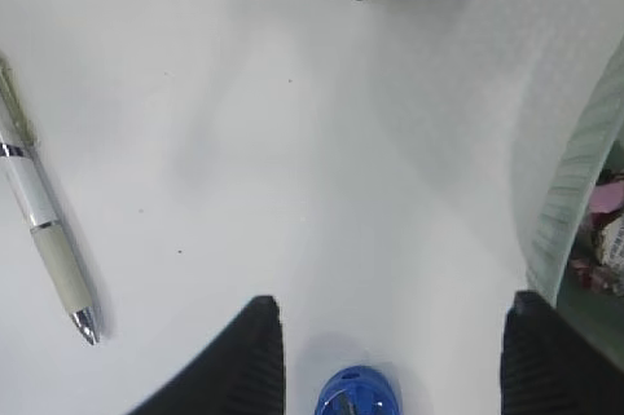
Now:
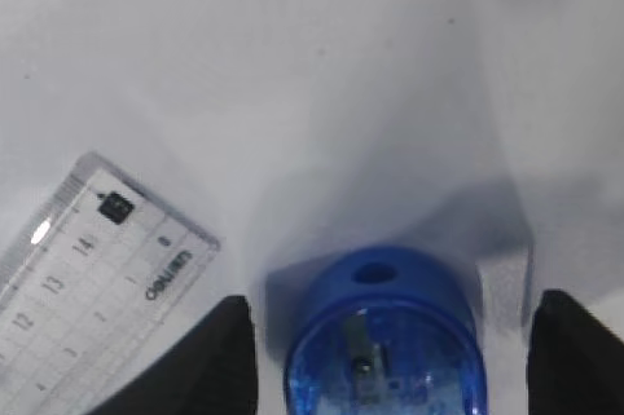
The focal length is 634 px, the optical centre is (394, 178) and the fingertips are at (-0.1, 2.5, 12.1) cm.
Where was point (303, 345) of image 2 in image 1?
[321, 410]
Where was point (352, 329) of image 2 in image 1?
[341, 401]
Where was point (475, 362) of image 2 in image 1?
[397, 414]
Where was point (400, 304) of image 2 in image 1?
[361, 385]
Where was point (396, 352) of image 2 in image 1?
[361, 411]
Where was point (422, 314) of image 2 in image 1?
[372, 390]
